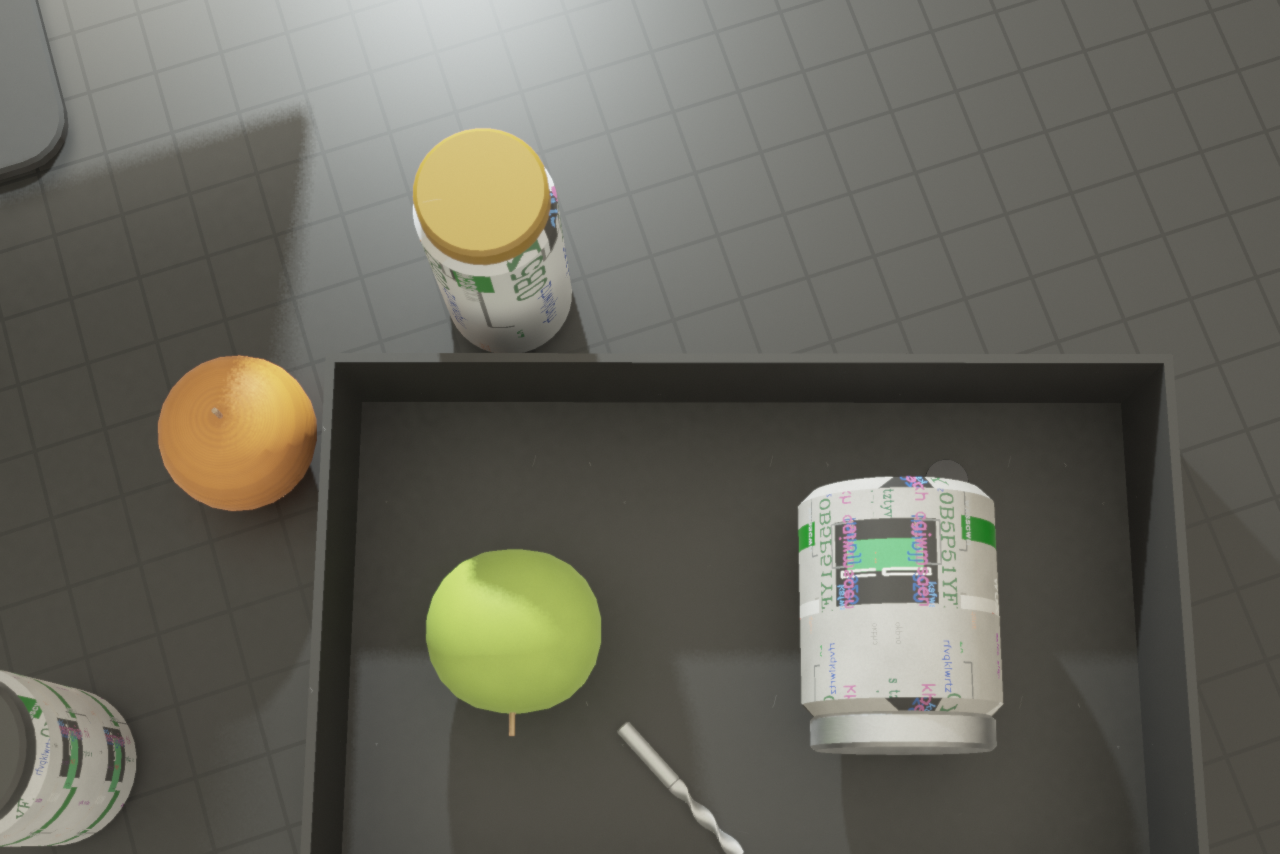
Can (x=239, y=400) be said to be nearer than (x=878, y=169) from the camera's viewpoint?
Yes

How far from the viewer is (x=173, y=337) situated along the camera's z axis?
2.735 ft

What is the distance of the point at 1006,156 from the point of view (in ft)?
2.79

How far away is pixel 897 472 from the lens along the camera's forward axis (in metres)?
0.81

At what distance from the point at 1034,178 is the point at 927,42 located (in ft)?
0.30

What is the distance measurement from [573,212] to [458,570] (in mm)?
207

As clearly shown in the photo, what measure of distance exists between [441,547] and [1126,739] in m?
0.34

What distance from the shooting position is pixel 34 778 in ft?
2.18

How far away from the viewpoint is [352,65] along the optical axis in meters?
0.87

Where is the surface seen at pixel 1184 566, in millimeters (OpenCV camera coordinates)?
(236, 61, 726)

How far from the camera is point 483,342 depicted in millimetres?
811

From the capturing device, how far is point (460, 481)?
0.81 m

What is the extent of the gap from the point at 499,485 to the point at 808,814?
8.40 inches

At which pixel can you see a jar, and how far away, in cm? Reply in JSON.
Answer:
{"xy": [494, 239], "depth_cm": 69.1}

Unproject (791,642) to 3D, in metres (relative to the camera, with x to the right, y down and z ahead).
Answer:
(0.072, 0.102, 0.792)

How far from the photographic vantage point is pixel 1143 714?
30.63 inches

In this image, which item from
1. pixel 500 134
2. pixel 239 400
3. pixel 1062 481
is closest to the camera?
pixel 500 134

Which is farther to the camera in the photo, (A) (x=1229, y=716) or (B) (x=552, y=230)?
(A) (x=1229, y=716)
